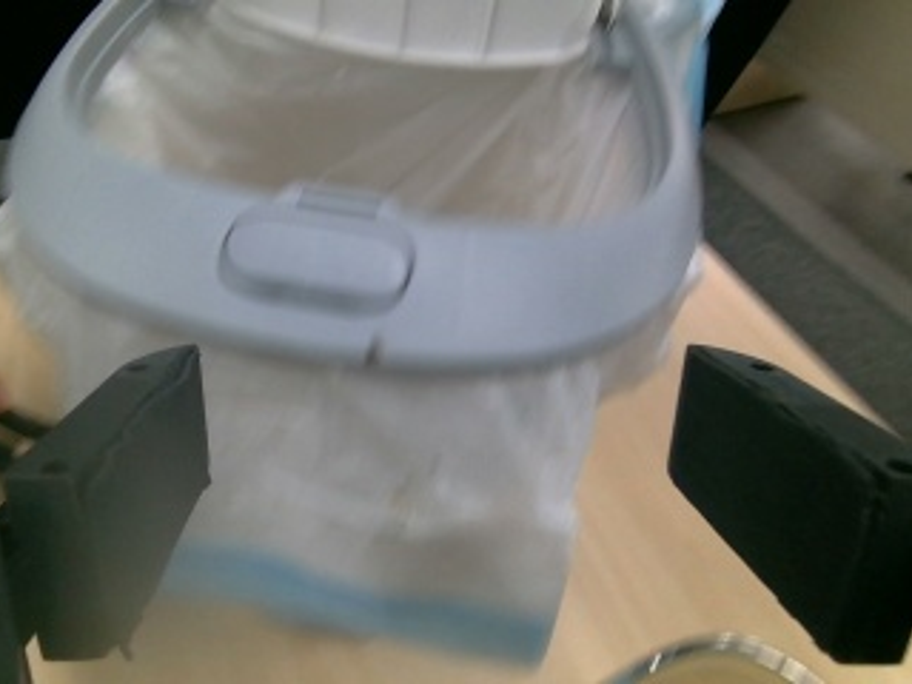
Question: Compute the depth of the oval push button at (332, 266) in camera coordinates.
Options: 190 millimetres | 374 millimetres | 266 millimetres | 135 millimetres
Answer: 135 millimetres

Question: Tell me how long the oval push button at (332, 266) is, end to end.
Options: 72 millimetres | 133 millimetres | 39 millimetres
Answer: 39 millimetres

